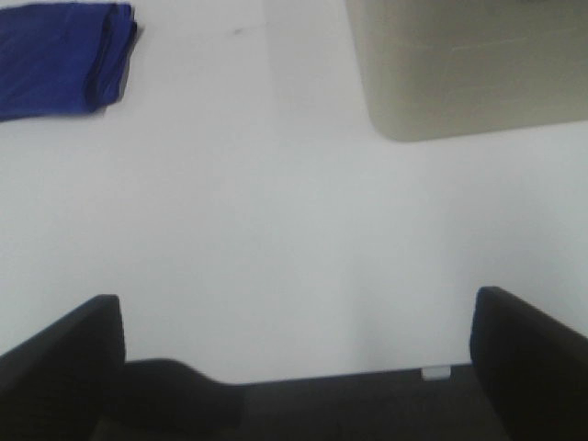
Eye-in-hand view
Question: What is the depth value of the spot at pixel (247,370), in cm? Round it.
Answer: About 36 centimeters from the camera.

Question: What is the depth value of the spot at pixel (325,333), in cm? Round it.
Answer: About 36 centimeters from the camera.

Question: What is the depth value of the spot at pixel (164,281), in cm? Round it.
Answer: About 39 centimeters from the camera.

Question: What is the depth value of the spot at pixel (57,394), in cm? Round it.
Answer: About 9 centimeters from the camera.

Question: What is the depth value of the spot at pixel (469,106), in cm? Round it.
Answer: About 37 centimeters from the camera.

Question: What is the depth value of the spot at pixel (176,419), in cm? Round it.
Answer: About 35 centimeters from the camera.

